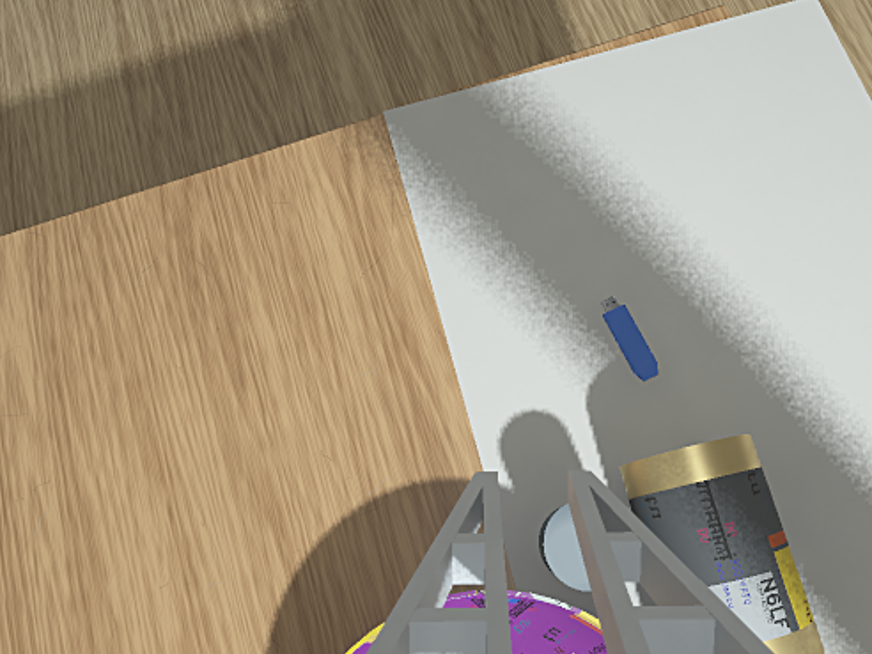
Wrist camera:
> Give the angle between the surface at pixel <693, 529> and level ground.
24 deg.
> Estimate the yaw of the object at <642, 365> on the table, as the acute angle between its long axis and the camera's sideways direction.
66 deg.
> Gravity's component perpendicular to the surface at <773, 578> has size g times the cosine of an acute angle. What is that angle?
25 deg.
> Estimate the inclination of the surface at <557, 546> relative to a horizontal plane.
0 deg.
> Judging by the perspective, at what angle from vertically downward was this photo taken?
16 deg.
